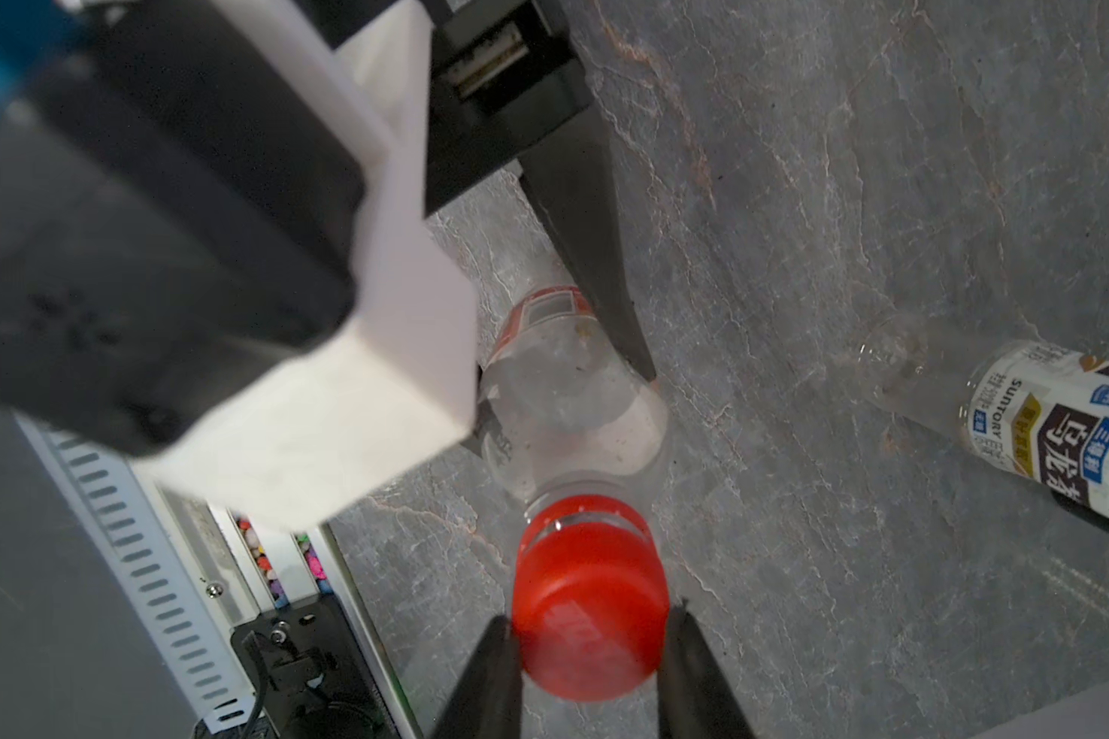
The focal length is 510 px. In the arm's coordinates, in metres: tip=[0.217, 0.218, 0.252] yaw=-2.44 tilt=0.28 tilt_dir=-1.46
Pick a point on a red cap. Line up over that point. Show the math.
Red cap: at (591, 589)
Going straight down, the gripper lands at: (586, 648)
Gap right in the picture ≈ 0.000 m
Gap up in the picture ≈ 0.016 m
Picture right, in the arm's axes = (cos(yaw), sin(yaw)) = (cos(-2.44), sin(-2.44)) = (-0.764, -0.645)
Picture up, in the arm's axes = (-sin(yaw), cos(yaw)) = (0.645, -0.764)
Move = gap right · picture right + gap up · picture up = 0.000 · (-0.764, -0.645) + 0.016 · (0.645, -0.764) = (0.010, -0.012) m
Goal = tip + move = (0.217, 0.218) + (0.010, -0.012) = (0.227, 0.206) m
Length of the move = √(0.010² + (-0.012)²) = 0.016 m
Already lined up (within 0.02 m)? 0.016 < 0.02, so yes
